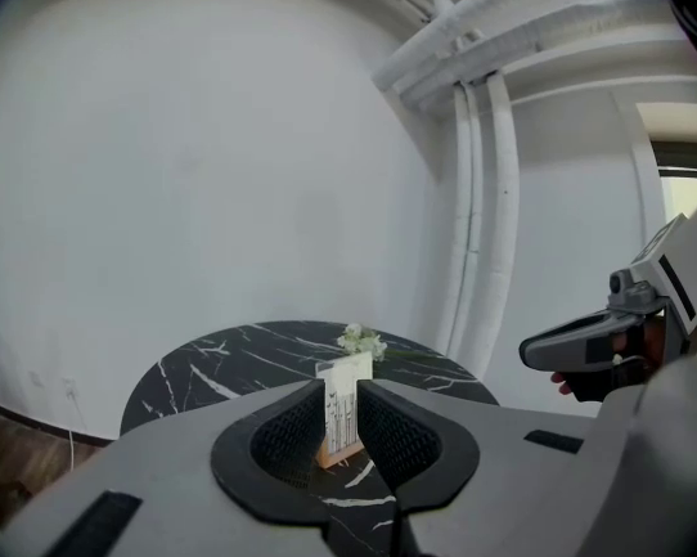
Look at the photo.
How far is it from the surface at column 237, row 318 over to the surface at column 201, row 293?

About 0.156 m.

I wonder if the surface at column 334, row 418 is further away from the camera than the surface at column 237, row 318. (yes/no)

No.

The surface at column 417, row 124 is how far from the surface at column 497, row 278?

About 0.989 m.

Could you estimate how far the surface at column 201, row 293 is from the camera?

About 0.573 m.

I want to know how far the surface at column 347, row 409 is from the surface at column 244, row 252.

About 0.617 m.

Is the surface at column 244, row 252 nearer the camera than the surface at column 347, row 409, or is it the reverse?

The surface at column 347, row 409.

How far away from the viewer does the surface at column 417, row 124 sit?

About 0.969 m.

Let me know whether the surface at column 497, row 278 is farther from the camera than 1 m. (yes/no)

No.

